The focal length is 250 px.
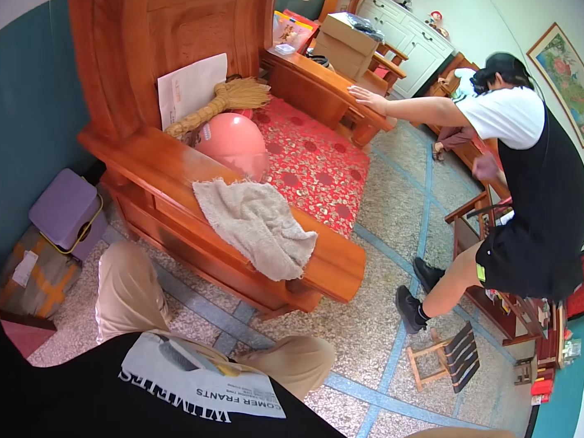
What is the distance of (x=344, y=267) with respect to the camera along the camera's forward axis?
487mm

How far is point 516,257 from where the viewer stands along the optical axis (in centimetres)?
54.0

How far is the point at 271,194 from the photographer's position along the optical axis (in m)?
0.49

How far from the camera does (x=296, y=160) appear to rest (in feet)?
2.70

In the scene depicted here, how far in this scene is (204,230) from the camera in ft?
1.90

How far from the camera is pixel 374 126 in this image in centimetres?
89.0

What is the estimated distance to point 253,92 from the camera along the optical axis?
748 millimetres

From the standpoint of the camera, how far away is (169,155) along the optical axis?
436 millimetres

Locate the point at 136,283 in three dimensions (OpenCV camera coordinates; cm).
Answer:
(-34.5, 13.8, 47.3)

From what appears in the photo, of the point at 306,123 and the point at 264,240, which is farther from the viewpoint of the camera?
the point at 306,123

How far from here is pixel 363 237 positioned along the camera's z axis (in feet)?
4.40

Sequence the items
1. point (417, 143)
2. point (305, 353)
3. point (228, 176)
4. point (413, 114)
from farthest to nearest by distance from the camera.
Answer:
point (417, 143) → point (413, 114) → point (305, 353) → point (228, 176)

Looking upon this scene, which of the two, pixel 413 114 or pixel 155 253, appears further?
pixel 155 253

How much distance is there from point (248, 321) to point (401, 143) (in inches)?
70.33

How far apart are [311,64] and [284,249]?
0.75 meters

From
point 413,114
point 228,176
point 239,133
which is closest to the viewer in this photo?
point 228,176

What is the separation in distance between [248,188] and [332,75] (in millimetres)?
653

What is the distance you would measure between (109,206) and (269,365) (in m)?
0.94

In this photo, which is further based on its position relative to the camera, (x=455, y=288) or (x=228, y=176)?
(x=455, y=288)

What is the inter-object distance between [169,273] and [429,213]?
1668 millimetres

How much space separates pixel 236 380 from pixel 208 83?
72.7 centimetres

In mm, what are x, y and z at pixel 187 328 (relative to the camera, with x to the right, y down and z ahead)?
(-393, 406, 826)

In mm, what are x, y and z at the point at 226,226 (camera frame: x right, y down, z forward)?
(-107, 11, 406)
